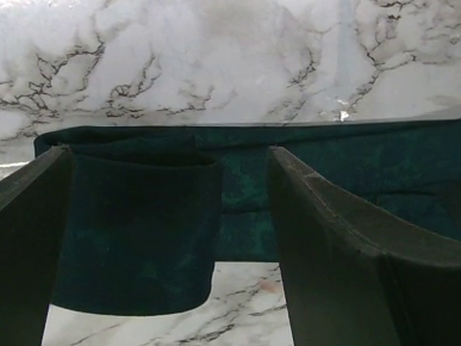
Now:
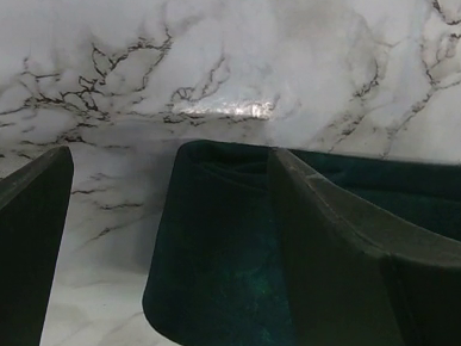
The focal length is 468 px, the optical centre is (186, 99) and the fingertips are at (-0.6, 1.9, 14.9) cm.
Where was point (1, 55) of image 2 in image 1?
out of view
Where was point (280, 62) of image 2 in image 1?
[209, 57]
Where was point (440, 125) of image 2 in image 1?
[393, 106]
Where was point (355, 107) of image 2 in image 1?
[294, 93]
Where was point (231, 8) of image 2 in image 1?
[154, 13]
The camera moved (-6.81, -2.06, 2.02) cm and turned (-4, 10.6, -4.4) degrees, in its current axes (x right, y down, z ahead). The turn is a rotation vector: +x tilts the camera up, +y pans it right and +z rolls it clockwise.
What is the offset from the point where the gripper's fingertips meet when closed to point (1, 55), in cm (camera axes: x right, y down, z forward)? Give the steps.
In image 1: out of view, so can't triangulate
Depth by eye ~ 16.4 cm
Right of the camera = (x - centre x) * depth / focal length = (1 - 186) * 16.4 / 468 = -6.5 cm
Down from the camera = (y - centre y) * depth / focal length = (55 - 99) * 16.4 / 468 = -1.5 cm
From the fingertips = (right, down, depth) - fingertips = (-6.5, -1.5, 16.4) - (-0.6, 1.9, 14.9) = (-5.9, -3.4, 1.5) cm
Would closing now pinch that exact spot? no
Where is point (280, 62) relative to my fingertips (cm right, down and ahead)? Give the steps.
In image 1: (209, 57)
Lens distortion: small
Corrected for the turn = (209, 57) rotated by (4, -10.6, 4.4) degrees = (126, 22)
Disparity in x = 126 - 280 = -154 px
Pixels from centre = 126 - 186 = -60 px
Depth = (focal length * move right - pixels from centre * move ahead) / disparity = (468 * (-6.81) - (-60) * 2.02) / (-154) = (-3187.08 - (-121.2)) / (-154) = -3065.88 / (-154) = 19.9 cm
Right of the camera = (x - centre x) * depth / focal length = (280 - 186) * 19.9 / 468 = 4.0 cm
Down from the camera = (y - centre y) * depth / focal length = (62 - 99) * 19.9 / 468 = -1.6 cm
From the fingertips = (right, down, depth) - fingertips = (4.0, -1.6, 19.9) - (-0.6, 1.9, 14.9) = (4.6, -3.5, 5.0) cm
Would closing now pinch that exact spot? no
